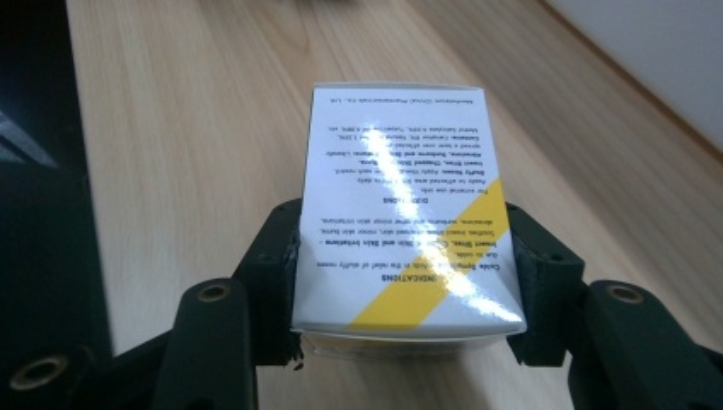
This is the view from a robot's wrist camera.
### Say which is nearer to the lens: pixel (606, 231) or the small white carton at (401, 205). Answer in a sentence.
Checking pixel (606, 231) against the small white carton at (401, 205), the one with less depth is the small white carton at (401, 205).

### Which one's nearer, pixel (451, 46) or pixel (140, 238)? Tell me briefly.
Depth-wise, of pixel (451, 46) and pixel (140, 238), the nearer is pixel (140, 238).

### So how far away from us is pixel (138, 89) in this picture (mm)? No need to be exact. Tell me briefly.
Pixel (138, 89) lies at roughly 165mm from the camera.

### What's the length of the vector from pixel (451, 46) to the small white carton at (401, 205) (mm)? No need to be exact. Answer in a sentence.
As the crow flies, pixel (451, 46) to the small white carton at (401, 205) is 123mm.

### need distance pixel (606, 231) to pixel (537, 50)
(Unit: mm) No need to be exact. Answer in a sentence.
The segment joining pixel (606, 231) and pixel (537, 50) has a length of 89mm.

